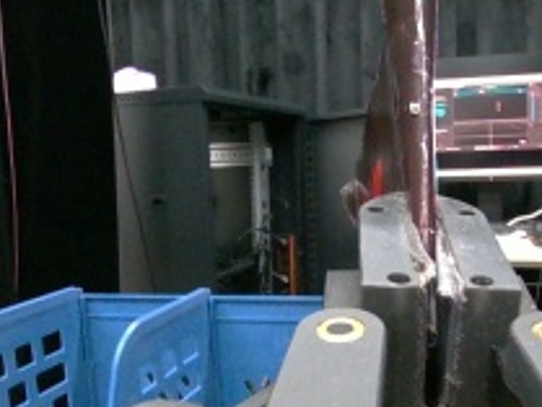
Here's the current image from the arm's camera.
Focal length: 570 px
Query: Need depth of the spot at (258, 211) from the camera.
[A] 1.15 m
[B] 2.03 m
[C] 3.58 m
Result: B
Query: Need depth of the spot at (89, 102) from the camera.
[A] 0.71 m
[B] 1.33 m
Result: B
Query: Need depth of the spot at (289, 14) from the camera.
[A] 4.49 m
[B] 2.10 m
Result: B
Query: Need depth of the spot at (50, 107) from the camera.
[A] 1.37 m
[B] 0.81 m
Result: A
Query: Need depth of the spot at (302, 159) from the camera.
[A] 1.97 m
[B] 1.27 m
[C] 3.07 m
[D] 0.81 m
Result: A
Query: Need depth of the spot at (457, 37) from the camera.
[A] 0.92 m
[B] 1.83 m
Result: B
Query: Work out how far the spot at (302, 159) is from the spot at (457, 37).
[A] 1.00 m
[B] 0.67 m
Result: B
